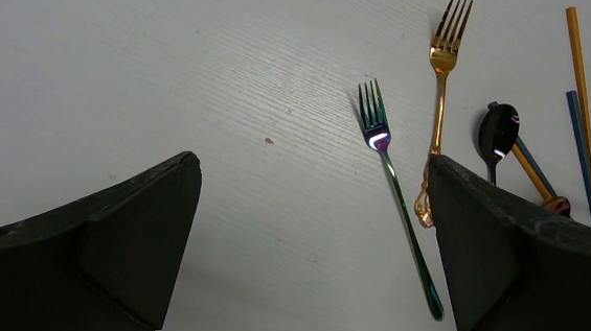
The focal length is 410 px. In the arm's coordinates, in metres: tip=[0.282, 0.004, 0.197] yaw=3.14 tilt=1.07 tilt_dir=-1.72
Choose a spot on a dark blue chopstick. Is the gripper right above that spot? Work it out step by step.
Dark blue chopstick: pixel (572, 99)
Going straight down, the gripper lands at: (261, 174)
Offset right in the image ≈ 0.297 m
Offset up in the image ≈ 0.073 m
Image right, in the arm's axes = (cos(yaw), sin(yaw)) = (cos(3.14), sin(3.14)) = (-1.000, 0.002)
Image up, in the arm's axes = (-sin(yaw), cos(yaw)) = (-0.002, -1.000)
Move = offset right · image right + offset up · image up = 0.297 · (-1.000, 0.002) + 0.073 · (-0.002, -1.000) = (-0.297, -0.072) m
Goal = tip + move = (0.282, 0.004) + (-0.297, -0.072) = (-0.015, -0.068) m
Distance to move = √((-0.297)² + (-0.072)²) = 0.306 m
Lined up (within 0.02 m)? 0.306 ≥ 0.02, so no
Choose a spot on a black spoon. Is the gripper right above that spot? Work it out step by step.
Black spoon: pixel (498, 131)
Going straight down, the gripper lands at: (261, 174)
Offset right in the image ≈ 0.202 m
Offset up in the image ≈ 0.038 m
Image right, in the arm's axes = (cos(yaw), sin(yaw)) = (cos(3.14), sin(3.14)) = (-1.000, 0.002)
Image up, in the arm's axes = (-sin(yaw), cos(yaw)) = (-0.002, -1.000)
Move = offset right · image right + offset up · image up = 0.202 · (-1.000, 0.002) + 0.038 · (-0.002, -1.000) = (-0.202, -0.038) m
Goal = tip + move = (0.282, 0.004) + (-0.202, -0.038) = (0.080, -0.034) m
Distance to move = √((-0.202)² + (-0.038)²) = 0.206 m
Lined up (within 0.02 m)? 0.206 ≥ 0.02, so no
